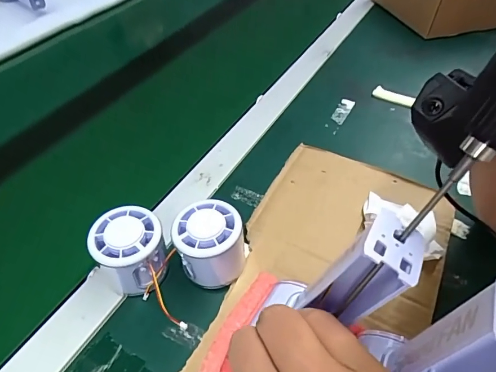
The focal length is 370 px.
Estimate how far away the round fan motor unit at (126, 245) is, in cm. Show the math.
Edges: (129, 205), (129, 296)
Real span ~ 7.8 cm
Apparent span = 296 - 205 = 91 px
Depth = focal length * real span / apparent span = 370 * 7.8 / 91 = 31.7 cm
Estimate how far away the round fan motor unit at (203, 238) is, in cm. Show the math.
Edges: (209, 199), (209, 289)
Real span ~ 7.8 cm
Apparent span = 289 - 199 = 90 px
Depth = focal length * real span / apparent span = 370 * 7.8 / 90 = 32.1 cm
